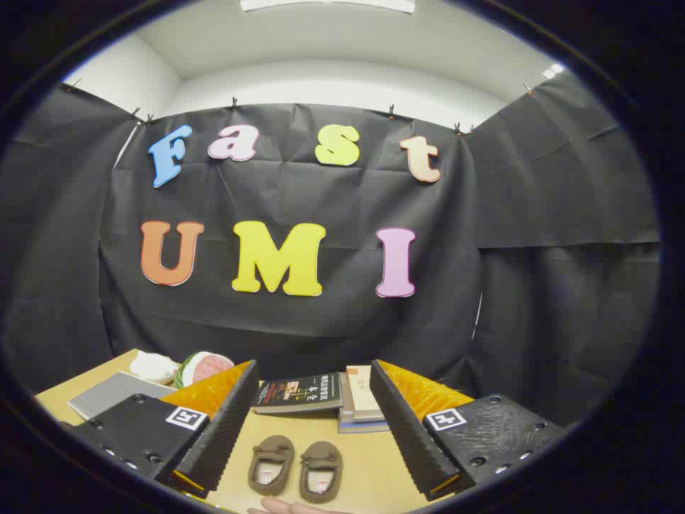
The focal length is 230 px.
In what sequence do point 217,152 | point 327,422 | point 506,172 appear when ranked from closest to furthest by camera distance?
point 327,422
point 506,172
point 217,152

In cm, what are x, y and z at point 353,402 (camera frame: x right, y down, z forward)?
(3.7, 42.2, 46.9)

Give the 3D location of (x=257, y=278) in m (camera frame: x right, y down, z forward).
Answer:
(-0.320, 0.095, 0.830)

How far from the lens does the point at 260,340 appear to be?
804mm

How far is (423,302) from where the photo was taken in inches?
35.67

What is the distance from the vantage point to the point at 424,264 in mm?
916

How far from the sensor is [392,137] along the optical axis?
0.940 metres

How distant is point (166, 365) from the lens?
19.96 inches

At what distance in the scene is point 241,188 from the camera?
0.823 meters

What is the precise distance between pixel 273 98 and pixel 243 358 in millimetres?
1408

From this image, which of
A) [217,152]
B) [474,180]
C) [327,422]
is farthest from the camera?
[474,180]

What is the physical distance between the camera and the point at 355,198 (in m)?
0.891

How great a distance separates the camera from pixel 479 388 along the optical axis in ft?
2.366

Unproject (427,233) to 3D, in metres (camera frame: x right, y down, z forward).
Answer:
(0.352, -0.110, 0.906)

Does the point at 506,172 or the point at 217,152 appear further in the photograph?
the point at 217,152

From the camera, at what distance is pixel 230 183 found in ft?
2.679

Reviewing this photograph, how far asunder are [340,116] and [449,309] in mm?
1131

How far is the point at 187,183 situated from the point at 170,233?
26.4cm

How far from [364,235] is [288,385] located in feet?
2.195

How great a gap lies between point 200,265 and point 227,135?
0.690m

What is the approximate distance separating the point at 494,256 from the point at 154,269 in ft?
4.875

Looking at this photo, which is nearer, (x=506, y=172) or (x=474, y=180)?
(x=506, y=172)
